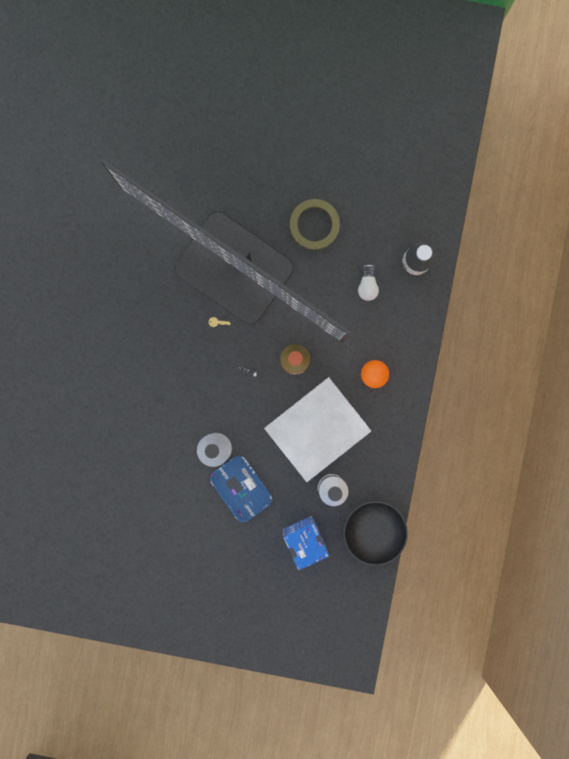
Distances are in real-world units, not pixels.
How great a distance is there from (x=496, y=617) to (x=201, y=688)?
775 millimetres

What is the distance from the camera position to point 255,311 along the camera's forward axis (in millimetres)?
3465

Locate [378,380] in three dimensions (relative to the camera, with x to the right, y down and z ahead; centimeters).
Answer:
(20.2, 0.2, 342.1)

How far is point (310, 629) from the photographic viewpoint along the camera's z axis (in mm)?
3465

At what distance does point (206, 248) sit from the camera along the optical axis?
346.7 cm

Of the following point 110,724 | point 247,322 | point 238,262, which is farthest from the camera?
point 110,724

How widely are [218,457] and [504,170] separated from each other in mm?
1292

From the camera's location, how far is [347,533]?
3.45m

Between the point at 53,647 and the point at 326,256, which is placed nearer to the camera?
the point at 326,256

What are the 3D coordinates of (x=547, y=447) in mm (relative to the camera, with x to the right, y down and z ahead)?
(622, 160, 3775)

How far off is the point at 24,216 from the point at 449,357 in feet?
3.99

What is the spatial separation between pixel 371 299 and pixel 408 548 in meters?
0.91

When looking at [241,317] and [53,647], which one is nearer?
[241,317]

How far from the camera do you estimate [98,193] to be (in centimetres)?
347.8

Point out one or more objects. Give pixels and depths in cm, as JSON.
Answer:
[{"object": "bottle", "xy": [418, 259], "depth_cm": 327.4}]

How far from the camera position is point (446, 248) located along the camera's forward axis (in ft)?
11.41

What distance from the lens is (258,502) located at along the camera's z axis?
3465mm

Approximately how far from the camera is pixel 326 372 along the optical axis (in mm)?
3473
